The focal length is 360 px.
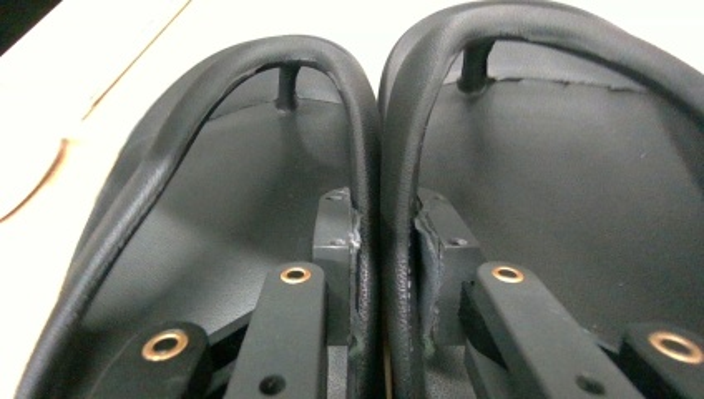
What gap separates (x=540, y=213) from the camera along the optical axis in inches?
5.05

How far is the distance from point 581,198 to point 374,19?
0.180 m

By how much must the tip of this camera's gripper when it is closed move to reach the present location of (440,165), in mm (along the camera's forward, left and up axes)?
(40, -29, 21)

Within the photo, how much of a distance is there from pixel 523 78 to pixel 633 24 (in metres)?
0.103

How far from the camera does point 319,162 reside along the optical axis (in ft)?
0.559

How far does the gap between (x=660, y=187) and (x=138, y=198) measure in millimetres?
182

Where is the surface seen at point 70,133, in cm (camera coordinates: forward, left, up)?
(24.9, 19.5, 4.5)

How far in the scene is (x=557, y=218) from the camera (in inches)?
4.95

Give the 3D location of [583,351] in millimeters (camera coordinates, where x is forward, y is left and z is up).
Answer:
(52, -34, -22)

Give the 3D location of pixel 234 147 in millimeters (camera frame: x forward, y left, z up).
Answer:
(183, 59, 26)

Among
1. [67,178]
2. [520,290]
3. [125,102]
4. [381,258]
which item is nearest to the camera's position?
[520,290]

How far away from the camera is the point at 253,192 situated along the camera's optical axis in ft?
0.552

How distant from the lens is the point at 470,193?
139 millimetres

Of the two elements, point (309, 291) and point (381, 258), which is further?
point (381, 258)

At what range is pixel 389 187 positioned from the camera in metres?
0.093

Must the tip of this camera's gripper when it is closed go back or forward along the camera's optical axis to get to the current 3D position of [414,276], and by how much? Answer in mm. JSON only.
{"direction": "back", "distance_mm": 28}

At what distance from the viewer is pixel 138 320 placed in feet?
0.473

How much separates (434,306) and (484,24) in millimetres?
81

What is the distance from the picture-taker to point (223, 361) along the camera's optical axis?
0.062m

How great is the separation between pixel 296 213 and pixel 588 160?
12.1 cm

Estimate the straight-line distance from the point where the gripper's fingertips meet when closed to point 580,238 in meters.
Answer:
0.067

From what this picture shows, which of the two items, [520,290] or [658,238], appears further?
[658,238]

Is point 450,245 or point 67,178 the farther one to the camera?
point 67,178

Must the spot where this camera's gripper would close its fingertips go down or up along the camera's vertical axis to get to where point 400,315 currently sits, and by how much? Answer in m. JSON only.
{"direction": "down", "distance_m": 0.020}

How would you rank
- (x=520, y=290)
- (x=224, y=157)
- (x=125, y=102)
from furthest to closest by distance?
1. (x=125, y=102)
2. (x=224, y=157)
3. (x=520, y=290)

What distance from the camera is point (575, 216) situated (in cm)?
12.5
